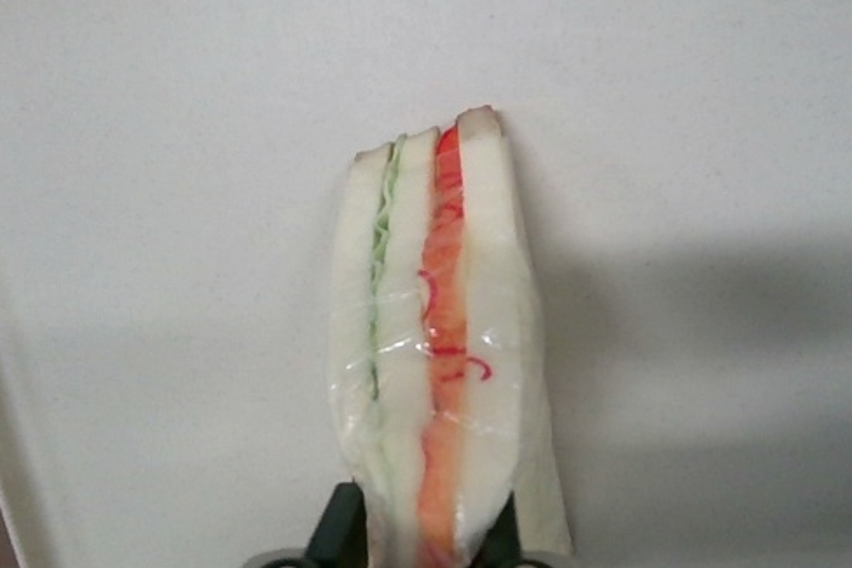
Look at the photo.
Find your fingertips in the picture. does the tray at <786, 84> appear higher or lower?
The tray at <786, 84> is higher in the picture.
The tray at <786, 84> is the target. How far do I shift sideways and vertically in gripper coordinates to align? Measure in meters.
Go 0.098 meters right and 0.107 meters up.
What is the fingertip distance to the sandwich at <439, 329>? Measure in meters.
0.048 meters away.
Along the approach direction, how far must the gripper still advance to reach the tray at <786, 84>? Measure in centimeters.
4.1 centimeters more.
